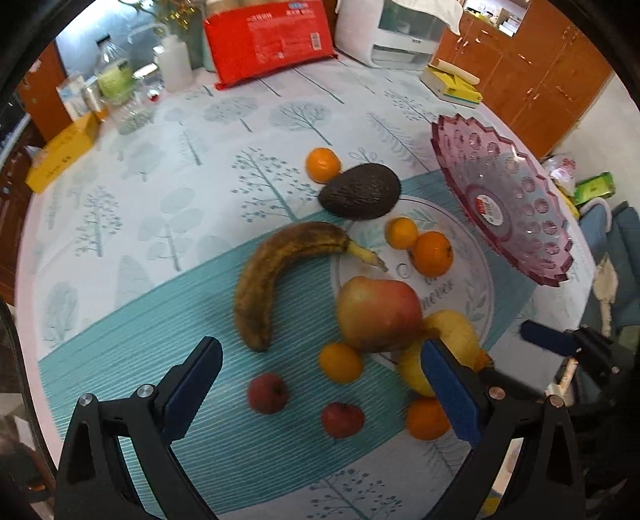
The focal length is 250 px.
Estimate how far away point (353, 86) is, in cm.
36.9
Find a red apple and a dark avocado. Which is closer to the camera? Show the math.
Red apple: pixel (267, 392), depth: about 16.1 cm
Dark avocado: pixel (365, 192), depth: about 21.4 cm
Comparison: 16.1 < 21.4
Answer: red apple
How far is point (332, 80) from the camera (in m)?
0.370
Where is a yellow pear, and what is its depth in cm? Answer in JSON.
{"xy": [450, 325], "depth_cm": 16.3}
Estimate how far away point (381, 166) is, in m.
0.218
